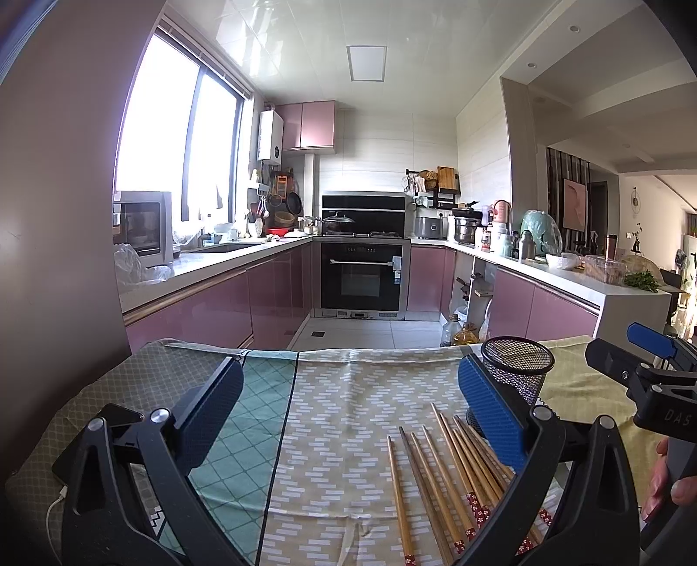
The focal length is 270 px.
Q: How far away does the spot at pixel column 454, row 386 sit from the point where this was shot?
A: about 0.34 m
Q: Checking: how far is the spot at pixel column 415, row 229 from the spot at pixel column 570, row 371?
A: about 2.56 m
Q: Need depth of the spot at pixel column 570, row 371 from the camera.
A: about 0.33 m
